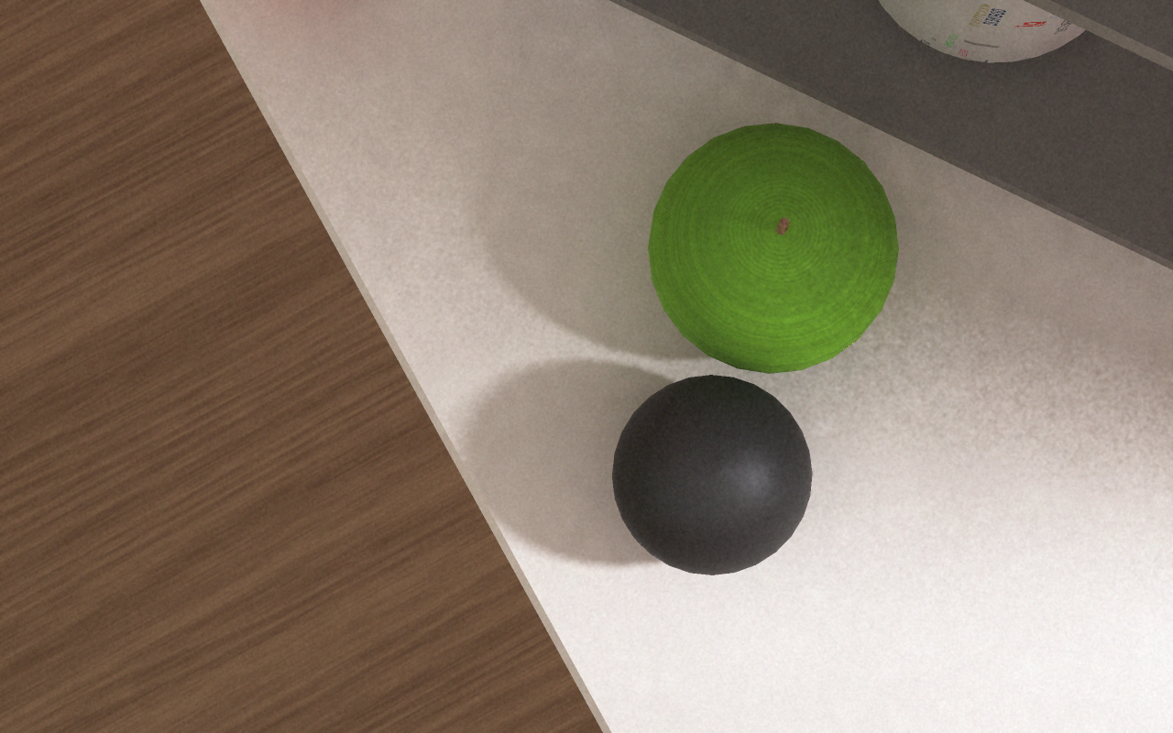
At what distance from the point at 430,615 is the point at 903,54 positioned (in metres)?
0.796

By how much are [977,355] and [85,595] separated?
84.7cm

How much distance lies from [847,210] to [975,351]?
7.2 cm

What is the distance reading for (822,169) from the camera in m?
0.641

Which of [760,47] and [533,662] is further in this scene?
[533,662]

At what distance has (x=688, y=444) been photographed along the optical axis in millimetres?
638

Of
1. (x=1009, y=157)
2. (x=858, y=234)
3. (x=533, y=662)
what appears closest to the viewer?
(x=858, y=234)

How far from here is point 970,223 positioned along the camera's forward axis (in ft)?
2.273

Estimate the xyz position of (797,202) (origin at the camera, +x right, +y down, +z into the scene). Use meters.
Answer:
(0.051, -0.039, 0.636)

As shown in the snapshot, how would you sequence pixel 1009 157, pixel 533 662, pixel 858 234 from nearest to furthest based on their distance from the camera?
pixel 858 234, pixel 1009 157, pixel 533 662

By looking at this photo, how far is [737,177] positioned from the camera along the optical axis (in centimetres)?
64.0

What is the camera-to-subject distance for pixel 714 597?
2.237 feet

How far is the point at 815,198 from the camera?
25.06 inches

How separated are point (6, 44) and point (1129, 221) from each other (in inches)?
36.38

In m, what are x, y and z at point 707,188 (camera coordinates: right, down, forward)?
(0.029, -0.043, 0.642)

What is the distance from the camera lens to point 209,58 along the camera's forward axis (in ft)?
4.826

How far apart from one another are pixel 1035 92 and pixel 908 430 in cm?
9.4

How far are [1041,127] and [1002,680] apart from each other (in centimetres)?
14.4

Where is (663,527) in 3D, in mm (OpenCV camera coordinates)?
(19, 39, 643)

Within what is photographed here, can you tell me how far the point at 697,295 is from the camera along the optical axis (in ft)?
2.108

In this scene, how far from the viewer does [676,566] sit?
65.4 centimetres

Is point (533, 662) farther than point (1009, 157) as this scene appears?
Yes
